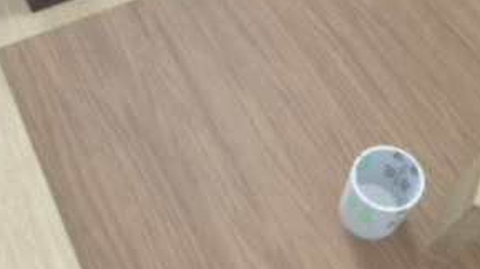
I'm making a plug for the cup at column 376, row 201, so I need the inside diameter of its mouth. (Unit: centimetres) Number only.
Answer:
4.8
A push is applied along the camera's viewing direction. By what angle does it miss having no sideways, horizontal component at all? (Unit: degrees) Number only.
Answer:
31
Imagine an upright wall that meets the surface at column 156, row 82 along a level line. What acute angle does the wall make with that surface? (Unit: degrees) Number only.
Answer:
90
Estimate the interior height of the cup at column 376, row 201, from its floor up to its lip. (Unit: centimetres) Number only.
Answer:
6.0
